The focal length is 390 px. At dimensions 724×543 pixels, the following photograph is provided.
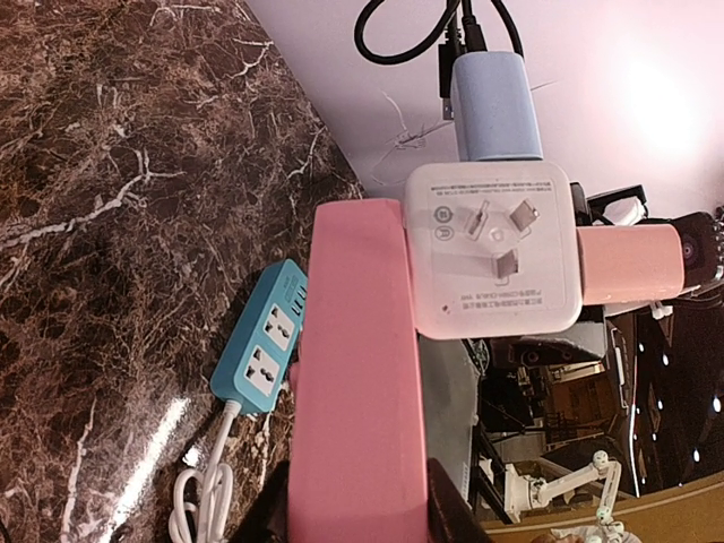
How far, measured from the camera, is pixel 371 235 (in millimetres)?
123

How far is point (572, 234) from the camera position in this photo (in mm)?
109

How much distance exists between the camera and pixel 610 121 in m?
0.582

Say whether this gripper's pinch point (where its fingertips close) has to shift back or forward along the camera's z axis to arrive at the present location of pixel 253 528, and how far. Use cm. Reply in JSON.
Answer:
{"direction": "back", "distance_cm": 3.0}

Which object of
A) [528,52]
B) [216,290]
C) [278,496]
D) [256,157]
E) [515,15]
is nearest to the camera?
[278,496]

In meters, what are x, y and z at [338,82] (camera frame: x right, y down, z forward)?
(-0.025, -0.348, 0.650)

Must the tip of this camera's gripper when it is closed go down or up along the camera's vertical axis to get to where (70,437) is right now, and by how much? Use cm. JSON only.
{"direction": "down", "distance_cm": 4.9}

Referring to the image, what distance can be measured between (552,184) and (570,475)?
1.197 meters

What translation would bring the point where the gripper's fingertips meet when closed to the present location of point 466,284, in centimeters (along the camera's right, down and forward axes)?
(3.2, -5.1, 2.2)

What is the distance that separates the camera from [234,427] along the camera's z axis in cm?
30.5

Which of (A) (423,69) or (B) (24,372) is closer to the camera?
(B) (24,372)

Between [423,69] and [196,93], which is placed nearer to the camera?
[196,93]

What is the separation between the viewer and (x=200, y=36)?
15.77 inches

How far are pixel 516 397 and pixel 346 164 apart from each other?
3510mm

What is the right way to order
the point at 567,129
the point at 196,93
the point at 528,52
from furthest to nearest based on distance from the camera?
the point at 567,129, the point at 528,52, the point at 196,93

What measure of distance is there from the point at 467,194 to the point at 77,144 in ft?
0.946

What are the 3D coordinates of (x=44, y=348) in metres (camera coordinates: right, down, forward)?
(-0.193, 0.048, 0.188)

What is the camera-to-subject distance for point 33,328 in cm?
18.4

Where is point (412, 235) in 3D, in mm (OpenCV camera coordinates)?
(19, -12, 120)

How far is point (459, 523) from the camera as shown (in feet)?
0.201

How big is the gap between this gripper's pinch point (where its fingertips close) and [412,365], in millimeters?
33

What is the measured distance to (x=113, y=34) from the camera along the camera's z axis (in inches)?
11.09

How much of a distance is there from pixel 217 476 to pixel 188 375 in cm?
8.4

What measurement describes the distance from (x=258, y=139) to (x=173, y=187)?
0.167m

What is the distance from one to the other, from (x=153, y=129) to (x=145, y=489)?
0.302m

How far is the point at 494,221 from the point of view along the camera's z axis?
0.113 meters

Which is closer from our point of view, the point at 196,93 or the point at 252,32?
the point at 196,93
